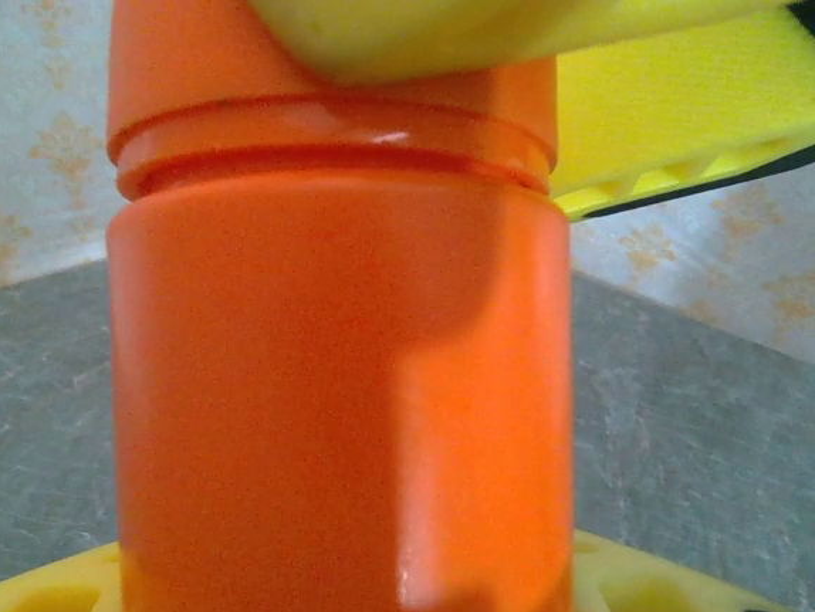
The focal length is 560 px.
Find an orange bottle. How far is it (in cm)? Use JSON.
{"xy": [340, 413], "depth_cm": 4.9}
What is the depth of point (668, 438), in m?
0.372
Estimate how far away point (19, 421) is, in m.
0.318
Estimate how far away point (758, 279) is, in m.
0.542
